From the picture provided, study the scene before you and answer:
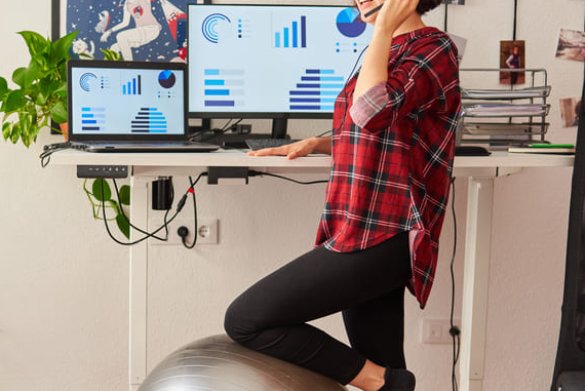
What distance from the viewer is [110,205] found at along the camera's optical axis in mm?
2705

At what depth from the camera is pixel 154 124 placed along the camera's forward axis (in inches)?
94.2

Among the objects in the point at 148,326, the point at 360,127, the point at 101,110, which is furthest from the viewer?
the point at 148,326

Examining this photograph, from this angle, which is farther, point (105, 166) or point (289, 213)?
point (289, 213)

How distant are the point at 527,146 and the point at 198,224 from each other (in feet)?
3.40

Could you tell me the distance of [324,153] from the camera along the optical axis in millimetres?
2174

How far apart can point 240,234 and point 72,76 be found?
0.80 meters

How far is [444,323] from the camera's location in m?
2.90

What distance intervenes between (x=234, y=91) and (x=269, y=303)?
0.89m

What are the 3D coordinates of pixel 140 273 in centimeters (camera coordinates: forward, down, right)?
(225, 21, -41)

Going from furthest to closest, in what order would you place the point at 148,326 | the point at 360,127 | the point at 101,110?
the point at 148,326 > the point at 101,110 > the point at 360,127

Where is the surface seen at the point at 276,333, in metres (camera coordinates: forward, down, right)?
(1.84, 0.30, -0.03)

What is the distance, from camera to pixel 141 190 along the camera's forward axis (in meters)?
2.26

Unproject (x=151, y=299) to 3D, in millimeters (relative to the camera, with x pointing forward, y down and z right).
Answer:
(2758, 341, -464)

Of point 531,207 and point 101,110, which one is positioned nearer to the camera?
point 101,110

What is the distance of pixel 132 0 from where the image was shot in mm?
2674

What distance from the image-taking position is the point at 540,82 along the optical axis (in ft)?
9.47

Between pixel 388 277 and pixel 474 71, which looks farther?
pixel 474 71

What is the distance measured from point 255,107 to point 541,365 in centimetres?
136

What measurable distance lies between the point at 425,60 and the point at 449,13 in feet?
3.64

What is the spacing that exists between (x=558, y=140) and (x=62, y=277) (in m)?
1.71

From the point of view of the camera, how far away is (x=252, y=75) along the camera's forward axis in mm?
2520

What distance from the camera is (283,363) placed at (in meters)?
1.84
